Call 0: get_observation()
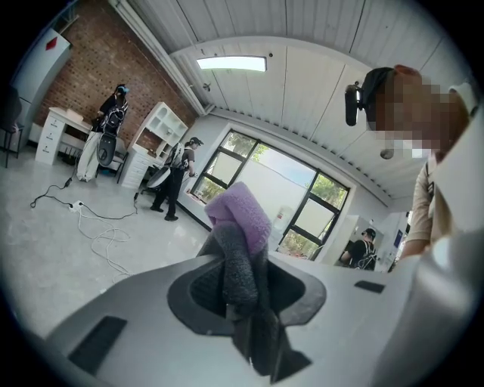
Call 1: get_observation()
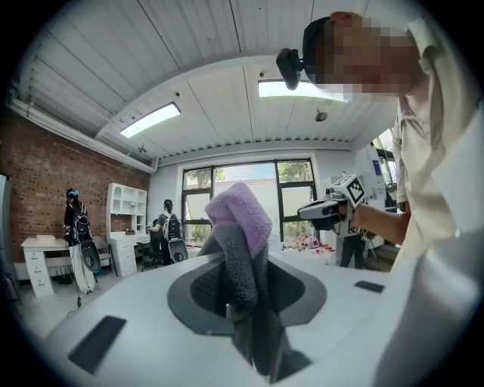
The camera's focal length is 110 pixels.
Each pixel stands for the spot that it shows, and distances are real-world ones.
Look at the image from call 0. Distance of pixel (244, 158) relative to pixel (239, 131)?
0.86 metres.
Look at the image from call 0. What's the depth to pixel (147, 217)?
1.50 metres.
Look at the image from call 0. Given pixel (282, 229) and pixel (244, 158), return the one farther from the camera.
Pixel (244, 158).
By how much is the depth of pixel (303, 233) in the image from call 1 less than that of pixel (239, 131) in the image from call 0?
0.46 metres.
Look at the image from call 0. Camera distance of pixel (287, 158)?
2.73 metres.
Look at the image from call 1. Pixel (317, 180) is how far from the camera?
2.50 metres.
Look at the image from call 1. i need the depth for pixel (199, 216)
3.01 metres.
